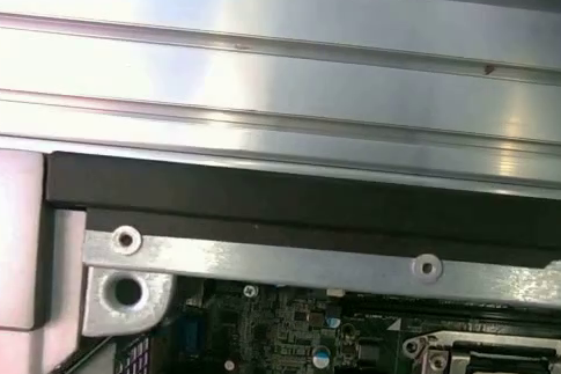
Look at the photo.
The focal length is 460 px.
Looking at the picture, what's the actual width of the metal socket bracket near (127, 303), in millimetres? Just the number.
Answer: 14
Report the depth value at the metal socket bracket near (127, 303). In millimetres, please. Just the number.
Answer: 80
